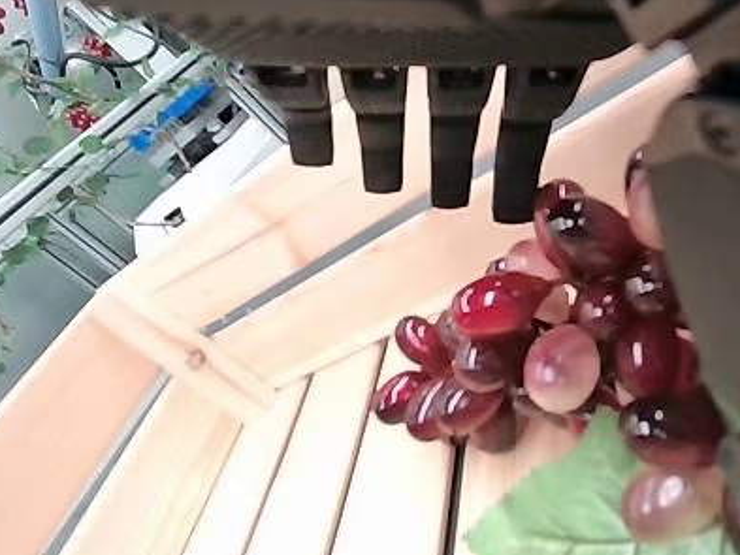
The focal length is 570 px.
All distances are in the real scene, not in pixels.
The spot at pixel (503,38) lies at a distance from the spot at pixel (257,392) of about 37.6 cm.
The depth of the spot at pixel (236,428) is 42.3 cm.
In the real scene, the spot at pixel (684,493) and the spot at pixel (447,537) are separated by 10.6 cm, point to point.
Seen from the camera, the spot at pixel (447,537) lies at a depth of 24.3 cm.
